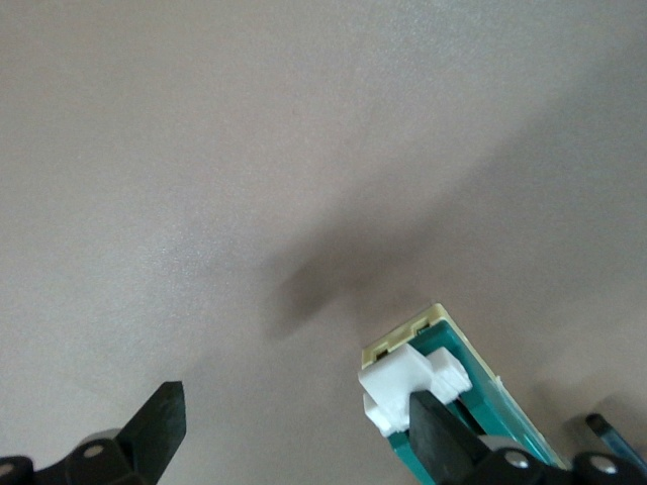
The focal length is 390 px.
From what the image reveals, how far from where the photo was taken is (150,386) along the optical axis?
0.205 meters

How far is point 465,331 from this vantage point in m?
0.178

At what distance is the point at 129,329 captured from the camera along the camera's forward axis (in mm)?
198

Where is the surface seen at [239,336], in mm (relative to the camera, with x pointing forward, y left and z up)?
(192, 43, -46)

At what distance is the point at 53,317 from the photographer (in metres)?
0.201

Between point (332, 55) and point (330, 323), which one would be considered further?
point (330, 323)

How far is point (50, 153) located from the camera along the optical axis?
0.179 m

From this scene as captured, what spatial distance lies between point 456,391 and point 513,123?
105 mm

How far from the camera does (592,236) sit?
16.1cm

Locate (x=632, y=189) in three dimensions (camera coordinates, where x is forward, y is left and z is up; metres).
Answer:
(0.155, -0.123, 0.022)

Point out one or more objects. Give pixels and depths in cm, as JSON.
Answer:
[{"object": "lever", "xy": [409, 384], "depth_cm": 14.2}]

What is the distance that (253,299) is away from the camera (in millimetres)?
186

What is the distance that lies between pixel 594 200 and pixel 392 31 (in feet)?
0.348

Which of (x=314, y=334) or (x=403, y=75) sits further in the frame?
(x=314, y=334)

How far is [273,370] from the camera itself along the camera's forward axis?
19.4 centimetres

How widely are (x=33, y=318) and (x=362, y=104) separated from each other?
198mm

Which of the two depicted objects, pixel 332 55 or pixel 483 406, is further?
pixel 332 55

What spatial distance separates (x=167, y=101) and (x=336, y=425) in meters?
0.173
